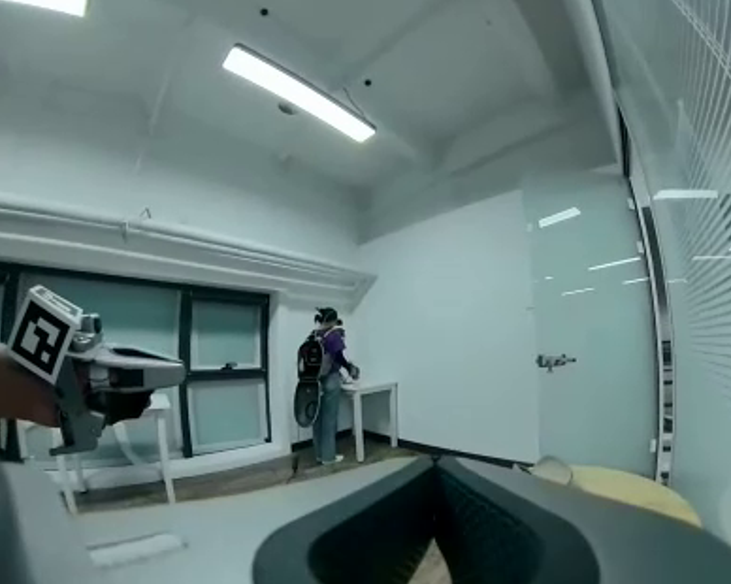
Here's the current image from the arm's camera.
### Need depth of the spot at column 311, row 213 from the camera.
Its depth is about 347.6 cm.

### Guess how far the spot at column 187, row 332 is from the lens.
It's roughly 276.6 cm from the lens.

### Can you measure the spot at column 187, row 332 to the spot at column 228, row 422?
Roughly 104.3 cm in a straight line.

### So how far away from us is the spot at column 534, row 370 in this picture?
I'd estimate 193.1 cm.

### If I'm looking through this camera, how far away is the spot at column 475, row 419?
226.5 cm, roughly.

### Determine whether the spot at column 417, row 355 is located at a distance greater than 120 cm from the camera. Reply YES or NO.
YES

